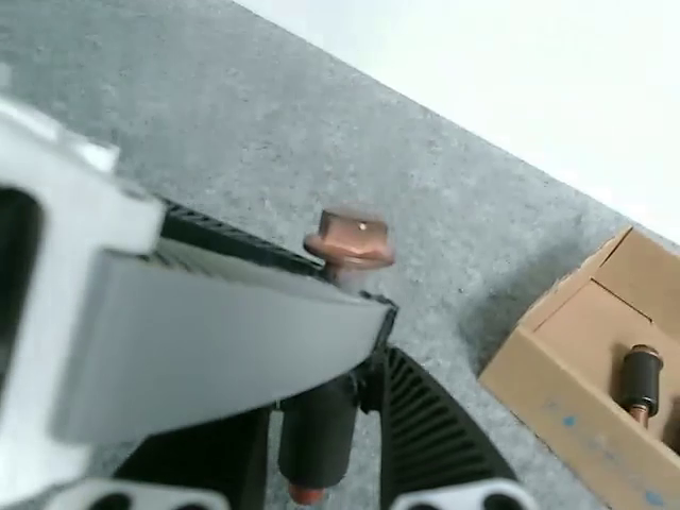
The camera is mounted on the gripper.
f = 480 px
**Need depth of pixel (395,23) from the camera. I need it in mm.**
497

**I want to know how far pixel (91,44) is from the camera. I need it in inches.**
18.5

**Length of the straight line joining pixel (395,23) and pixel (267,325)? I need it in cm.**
49.6

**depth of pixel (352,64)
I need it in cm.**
55.0

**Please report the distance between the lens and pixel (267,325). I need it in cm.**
7.2

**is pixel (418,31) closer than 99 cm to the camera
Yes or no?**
yes

